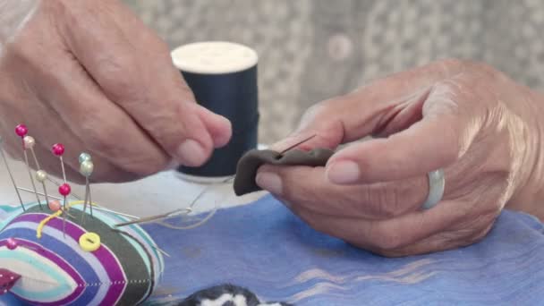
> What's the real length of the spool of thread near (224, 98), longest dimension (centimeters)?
Estimated 6.6 cm.
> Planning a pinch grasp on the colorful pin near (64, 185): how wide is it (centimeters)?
Something like 0.3 cm.
